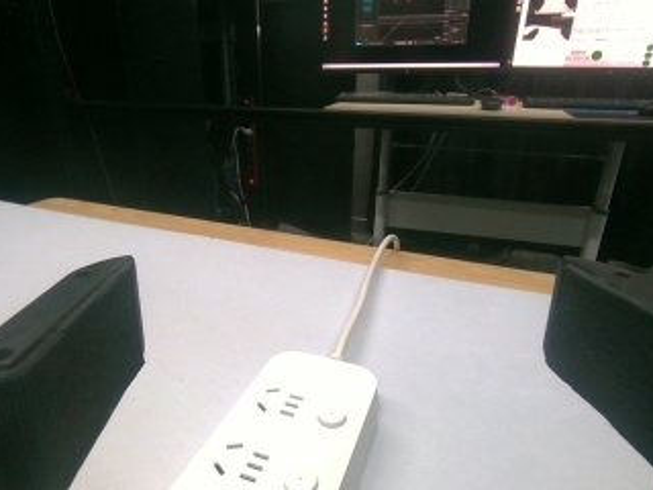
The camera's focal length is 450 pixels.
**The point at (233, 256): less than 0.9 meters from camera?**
Yes

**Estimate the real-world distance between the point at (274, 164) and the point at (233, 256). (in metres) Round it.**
1.9

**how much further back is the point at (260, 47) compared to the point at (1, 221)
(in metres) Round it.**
1.6

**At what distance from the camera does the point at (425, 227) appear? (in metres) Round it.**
1.9

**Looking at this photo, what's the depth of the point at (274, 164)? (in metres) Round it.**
2.4

